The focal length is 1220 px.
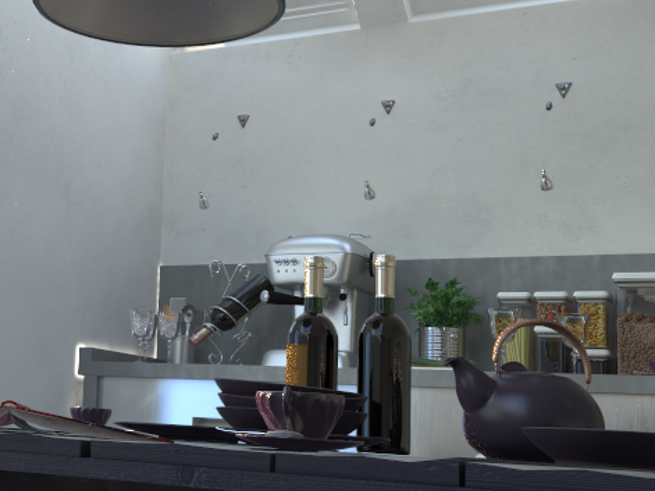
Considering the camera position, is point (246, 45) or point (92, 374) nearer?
point (92, 374)

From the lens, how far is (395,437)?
2123 mm

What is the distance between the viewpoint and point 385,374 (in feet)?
7.01

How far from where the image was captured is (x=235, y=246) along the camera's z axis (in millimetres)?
4749

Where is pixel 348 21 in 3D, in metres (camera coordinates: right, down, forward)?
(0.08, -0.86, 4.79)

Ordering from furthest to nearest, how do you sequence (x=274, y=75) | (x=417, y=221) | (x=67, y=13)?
(x=274, y=75) > (x=417, y=221) > (x=67, y=13)

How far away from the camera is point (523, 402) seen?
6.30ft

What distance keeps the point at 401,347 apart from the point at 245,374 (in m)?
1.92

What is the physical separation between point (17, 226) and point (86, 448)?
316 centimetres

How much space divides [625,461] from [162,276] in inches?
131

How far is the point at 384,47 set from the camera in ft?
15.3

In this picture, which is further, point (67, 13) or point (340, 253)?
point (340, 253)

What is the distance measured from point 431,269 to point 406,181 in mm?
335

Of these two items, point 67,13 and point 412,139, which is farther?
point 412,139

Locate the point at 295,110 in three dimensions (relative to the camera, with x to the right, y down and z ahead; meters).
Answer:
(-0.12, -0.52, 4.75)

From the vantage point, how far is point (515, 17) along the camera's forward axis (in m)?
4.49

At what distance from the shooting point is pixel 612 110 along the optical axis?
432cm

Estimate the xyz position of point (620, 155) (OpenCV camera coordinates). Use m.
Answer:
(0.93, -0.30, 4.29)

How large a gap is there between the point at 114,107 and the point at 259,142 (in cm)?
58

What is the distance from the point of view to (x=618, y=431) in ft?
5.38

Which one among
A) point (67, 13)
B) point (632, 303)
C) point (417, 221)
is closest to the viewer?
point (67, 13)

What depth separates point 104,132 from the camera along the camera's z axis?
451 centimetres

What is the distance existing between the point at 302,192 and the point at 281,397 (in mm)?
3585
